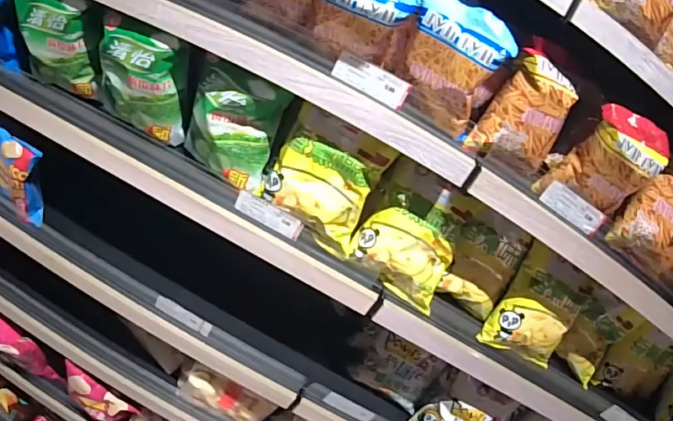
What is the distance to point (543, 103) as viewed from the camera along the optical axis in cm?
61.5

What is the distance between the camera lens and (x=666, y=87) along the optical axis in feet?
1.773

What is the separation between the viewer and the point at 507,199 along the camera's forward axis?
65.9cm

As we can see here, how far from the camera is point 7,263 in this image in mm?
954

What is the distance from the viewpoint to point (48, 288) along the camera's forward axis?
0.981m

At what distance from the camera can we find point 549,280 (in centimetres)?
77.7

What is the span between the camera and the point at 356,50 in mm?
614

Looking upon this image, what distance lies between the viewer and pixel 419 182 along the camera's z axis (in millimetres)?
740

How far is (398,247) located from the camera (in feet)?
2.443

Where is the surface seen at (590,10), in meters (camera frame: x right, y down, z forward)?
(0.313, -0.227, 0.529)
